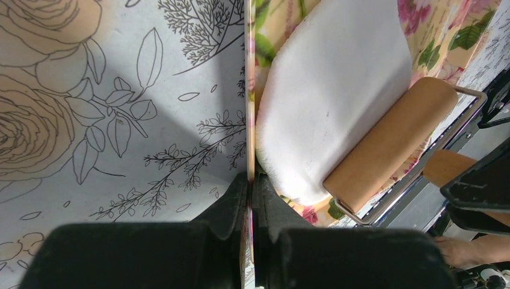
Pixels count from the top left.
Relative to the smooth white dough at [338, 78], how far left/right, up/down and forward/back is the wooden rolling pin at [379, 153], using the camera's directions? [millimetres] Roughly is fine. 39 millimeters right, then 41 millimeters down, then 37 millimeters forward
Is the wooden rolling pin too wide for gripper fingers that max out at 20 millimeters? yes
